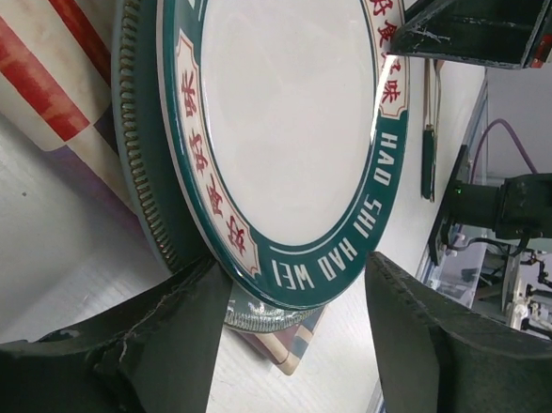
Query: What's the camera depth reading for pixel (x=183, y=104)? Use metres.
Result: Roughly 0.107 m.
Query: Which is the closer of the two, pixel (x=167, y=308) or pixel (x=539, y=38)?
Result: Pixel (x=167, y=308).
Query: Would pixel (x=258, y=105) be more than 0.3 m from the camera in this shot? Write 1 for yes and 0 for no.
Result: 0
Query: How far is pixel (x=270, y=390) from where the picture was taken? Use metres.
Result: Roughly 0.248 m.
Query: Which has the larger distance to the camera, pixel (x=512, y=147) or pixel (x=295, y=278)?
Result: Pixel (x=512, y=147).
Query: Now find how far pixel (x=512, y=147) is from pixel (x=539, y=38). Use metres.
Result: Roughly 0.725 m.
